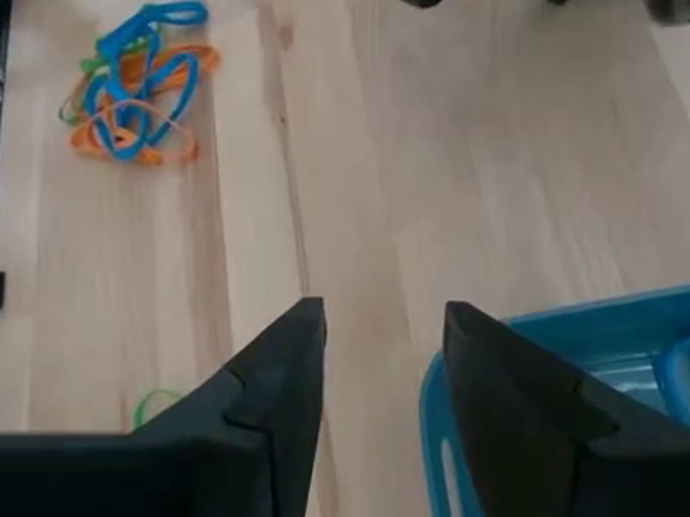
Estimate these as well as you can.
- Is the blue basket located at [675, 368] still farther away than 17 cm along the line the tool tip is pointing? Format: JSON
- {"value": false}
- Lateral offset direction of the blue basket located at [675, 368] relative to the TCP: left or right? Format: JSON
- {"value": "right"}
